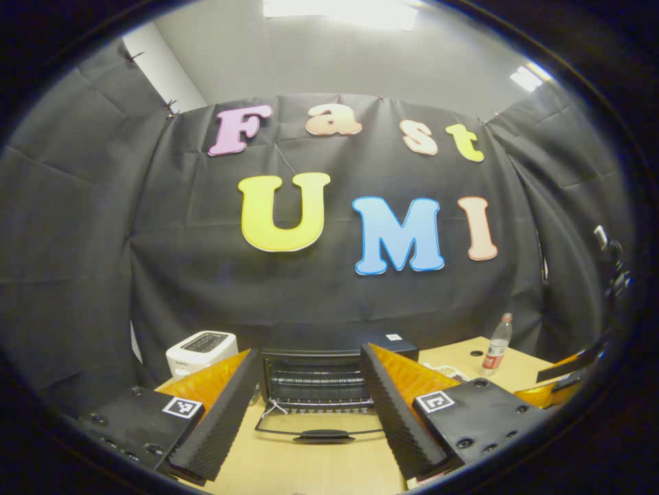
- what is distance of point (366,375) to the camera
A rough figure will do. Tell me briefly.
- The camera is separated from point (366,375) by 121 mm.
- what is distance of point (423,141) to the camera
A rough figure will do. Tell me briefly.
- The camera is separated from point (423,141) by 916 mm.
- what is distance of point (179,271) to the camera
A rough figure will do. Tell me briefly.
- The camera is separated from point (179,271) by 691 mm.
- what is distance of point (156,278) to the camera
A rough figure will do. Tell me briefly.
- The camera is separated from point (156,278) by 668 mm.
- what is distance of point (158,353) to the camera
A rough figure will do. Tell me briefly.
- The camera is separated from point (158,353) by 625 mm.
